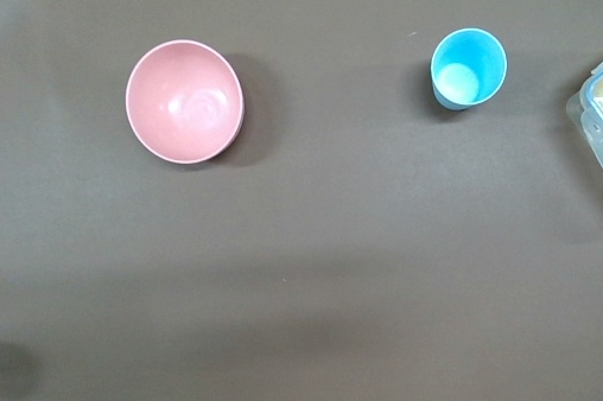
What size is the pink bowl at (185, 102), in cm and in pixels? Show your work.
Physical span ≈ 13.5 cm
Edge pixels: (185, 40), (185, 163)
Apparent span = 163 - 40 = 123 px
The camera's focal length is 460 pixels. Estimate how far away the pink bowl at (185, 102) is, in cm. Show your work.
Distance = focal length * physical span / apparent span = 460 * 13.5 / 123 = 50.5 cm
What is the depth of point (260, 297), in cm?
58.5
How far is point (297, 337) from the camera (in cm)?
58.8
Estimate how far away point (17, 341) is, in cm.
61.1
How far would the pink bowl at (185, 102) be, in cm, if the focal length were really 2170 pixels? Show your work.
Distance = focal length * physical span / apparent span = 2170 * 13.5 / 123 = 238.2 cm
